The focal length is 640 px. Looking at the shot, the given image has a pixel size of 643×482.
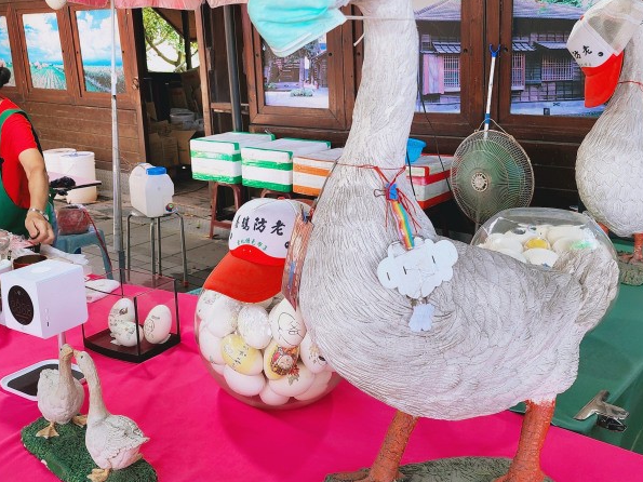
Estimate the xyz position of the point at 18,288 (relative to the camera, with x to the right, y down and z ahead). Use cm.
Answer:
(-62, 10, 126)

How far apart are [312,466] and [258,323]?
28cm

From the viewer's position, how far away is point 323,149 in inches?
182

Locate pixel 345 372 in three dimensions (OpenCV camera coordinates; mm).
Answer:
(31, 183, 911)

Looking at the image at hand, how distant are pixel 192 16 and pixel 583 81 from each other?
6054 millimetres

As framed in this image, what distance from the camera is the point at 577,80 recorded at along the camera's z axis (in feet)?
12.9

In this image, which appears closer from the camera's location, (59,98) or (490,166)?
(490,166)

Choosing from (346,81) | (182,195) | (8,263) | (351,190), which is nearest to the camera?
(351,190)

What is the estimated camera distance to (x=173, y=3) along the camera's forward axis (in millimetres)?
4207

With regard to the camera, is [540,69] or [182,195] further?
[182,195]

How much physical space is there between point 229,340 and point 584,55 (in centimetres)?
173

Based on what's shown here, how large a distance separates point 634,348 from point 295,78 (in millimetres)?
3746

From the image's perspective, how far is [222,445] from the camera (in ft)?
4.12

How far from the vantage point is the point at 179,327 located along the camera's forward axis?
1.73 meters

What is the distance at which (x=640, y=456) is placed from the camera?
1265 millimetres

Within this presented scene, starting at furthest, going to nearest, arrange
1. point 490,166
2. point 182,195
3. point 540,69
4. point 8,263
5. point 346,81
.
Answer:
point 182,195 → point 346,81 → point 540,69 → point 490,166 → point 8,263

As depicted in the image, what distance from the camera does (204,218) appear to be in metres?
6.20

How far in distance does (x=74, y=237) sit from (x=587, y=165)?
227 cm

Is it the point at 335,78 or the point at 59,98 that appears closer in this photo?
the point at 335,78

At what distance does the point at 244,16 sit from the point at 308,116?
1.11 meters

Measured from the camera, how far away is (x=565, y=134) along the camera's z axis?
401 centimetres

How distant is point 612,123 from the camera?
2284 millimetres

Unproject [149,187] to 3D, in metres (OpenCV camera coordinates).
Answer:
(-0.69, -0.21, 2.49)
